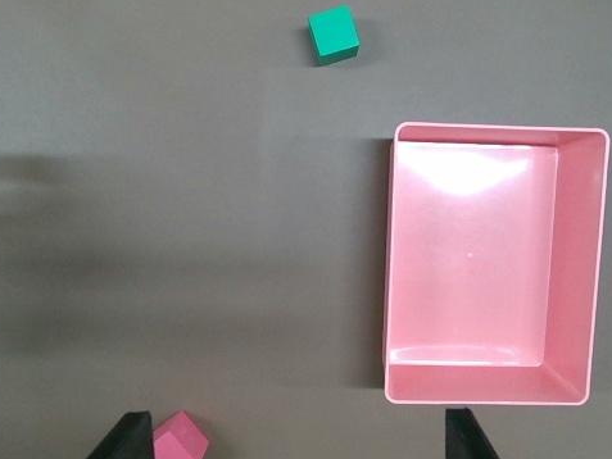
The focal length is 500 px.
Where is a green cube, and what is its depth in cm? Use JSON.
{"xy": [332, 35], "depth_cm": 58.9}
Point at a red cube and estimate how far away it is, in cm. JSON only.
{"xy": [177, 450], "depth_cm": 60.8}
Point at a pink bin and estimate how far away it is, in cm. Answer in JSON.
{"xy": [595, 260], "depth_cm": 58.3}
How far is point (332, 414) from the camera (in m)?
0.679
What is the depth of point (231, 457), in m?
0.682
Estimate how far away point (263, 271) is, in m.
0.657
